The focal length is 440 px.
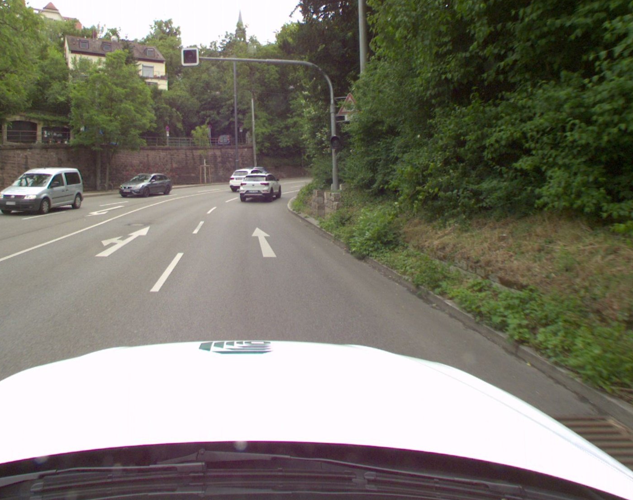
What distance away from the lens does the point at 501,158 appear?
23.8 ft

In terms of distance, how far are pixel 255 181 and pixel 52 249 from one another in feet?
49.7

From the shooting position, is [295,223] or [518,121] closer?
[518,121]

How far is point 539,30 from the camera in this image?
5.17m

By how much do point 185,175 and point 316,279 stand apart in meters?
37.7

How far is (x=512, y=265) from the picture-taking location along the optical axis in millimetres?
5467

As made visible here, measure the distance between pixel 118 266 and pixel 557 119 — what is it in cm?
670

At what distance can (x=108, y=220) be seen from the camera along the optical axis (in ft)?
46.2

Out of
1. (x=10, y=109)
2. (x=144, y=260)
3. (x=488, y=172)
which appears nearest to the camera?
(x=488, y=172)

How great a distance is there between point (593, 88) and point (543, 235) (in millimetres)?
1840

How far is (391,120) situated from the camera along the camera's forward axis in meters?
10.8

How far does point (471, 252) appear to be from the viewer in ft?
20.7

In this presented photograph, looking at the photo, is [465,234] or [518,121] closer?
[518,121]

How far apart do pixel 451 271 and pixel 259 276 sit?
2.68 meters

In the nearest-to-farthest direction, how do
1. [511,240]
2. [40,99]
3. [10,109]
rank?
1. [511,240]
2. [10,109]
3. [40,99]

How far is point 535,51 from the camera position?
5714mm

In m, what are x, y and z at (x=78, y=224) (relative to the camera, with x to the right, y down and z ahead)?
(-7.49, -0.68, 12.76)

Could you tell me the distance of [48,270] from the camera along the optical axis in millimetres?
6753

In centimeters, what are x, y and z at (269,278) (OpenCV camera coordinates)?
(-76, 42, 686)

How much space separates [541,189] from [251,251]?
528cm

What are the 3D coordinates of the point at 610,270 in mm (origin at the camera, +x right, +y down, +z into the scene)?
(2459, 124, 4467)

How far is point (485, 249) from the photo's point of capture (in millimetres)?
6116

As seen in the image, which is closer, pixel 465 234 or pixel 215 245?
pixel 465 234
